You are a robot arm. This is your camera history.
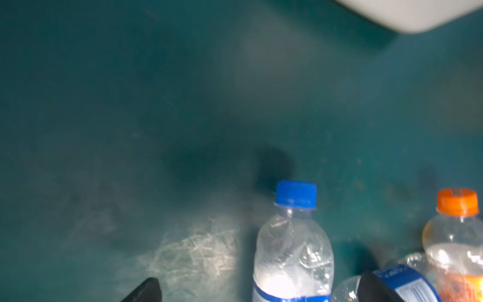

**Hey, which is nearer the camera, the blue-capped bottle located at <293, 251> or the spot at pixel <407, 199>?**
the blue-capped bottle located at <293, 251>

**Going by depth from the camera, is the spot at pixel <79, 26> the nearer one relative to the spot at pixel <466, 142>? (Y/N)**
Y

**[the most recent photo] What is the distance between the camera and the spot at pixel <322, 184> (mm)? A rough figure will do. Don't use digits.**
one hundred eighty-four millimetres

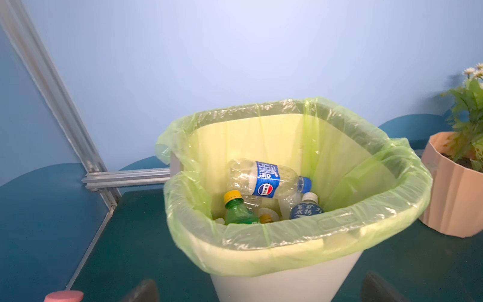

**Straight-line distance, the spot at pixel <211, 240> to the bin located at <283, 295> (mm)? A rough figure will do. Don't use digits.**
one hundred sixty millimetres

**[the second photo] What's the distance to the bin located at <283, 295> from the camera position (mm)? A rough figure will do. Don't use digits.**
two hundred thirty millimetres

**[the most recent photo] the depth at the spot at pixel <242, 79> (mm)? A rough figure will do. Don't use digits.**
four hundred eighty-five millimetres

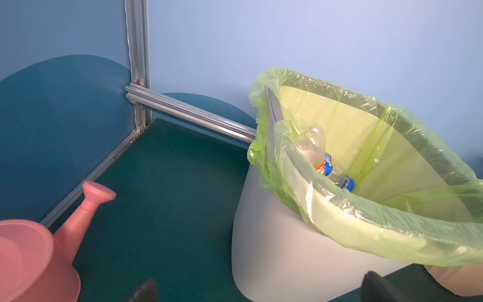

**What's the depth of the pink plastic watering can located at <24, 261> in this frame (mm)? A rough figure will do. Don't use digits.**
two hundred twelve millimetres

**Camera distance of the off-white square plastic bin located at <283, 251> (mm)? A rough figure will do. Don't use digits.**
two hundred eighteen millimetres

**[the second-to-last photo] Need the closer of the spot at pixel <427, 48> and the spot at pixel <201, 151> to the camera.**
the spot at pixel <201, 151>

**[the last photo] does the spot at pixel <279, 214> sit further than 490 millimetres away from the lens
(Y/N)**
N

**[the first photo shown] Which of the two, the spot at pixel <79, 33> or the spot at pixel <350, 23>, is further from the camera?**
the spot at pixel <350, 23>

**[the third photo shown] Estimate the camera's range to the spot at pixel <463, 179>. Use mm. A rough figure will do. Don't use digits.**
two hundred fourteen millimetres

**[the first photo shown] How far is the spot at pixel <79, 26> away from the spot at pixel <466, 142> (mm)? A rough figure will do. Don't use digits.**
four hundred two millimetres

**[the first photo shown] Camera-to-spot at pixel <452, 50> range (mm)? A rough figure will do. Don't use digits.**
two hundred twenty-six millimetres

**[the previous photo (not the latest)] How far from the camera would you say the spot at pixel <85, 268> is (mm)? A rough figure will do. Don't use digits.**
four hundred thirty-two millimetres

